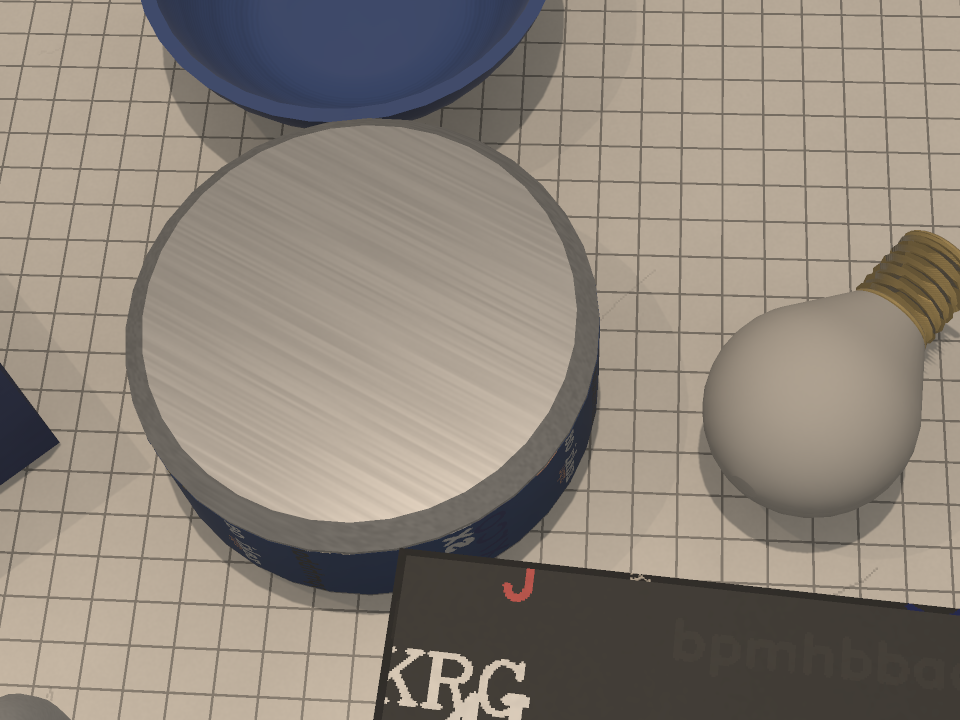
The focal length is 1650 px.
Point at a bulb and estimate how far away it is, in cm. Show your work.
Position in the image: (832, 386)
Opposite edges: (806, 301), (902, 471)
Size in pixels = sqrt((902 - 806)^2 + (471 - 301)^2) = 195 px
True size: about 3.4 cm
Depth = focal length * true size / size in pixels = 1650 * 3.4 / 195 = 28.8 cm
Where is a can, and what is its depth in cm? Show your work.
Position in the image: (366, 351)
Opposite edges: (143, 429), (593, 276)
Size in pixels = sqrt((593 - 143)^2 + (429 - 276)^2) = 475 px
True size: about 8.4 cm
Depth = focal length * true size / size in pixels = 1650 * 8.4 / 475 = 29.2 cm
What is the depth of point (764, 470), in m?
0.283
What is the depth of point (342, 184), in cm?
30.1
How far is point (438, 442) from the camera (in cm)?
28.0
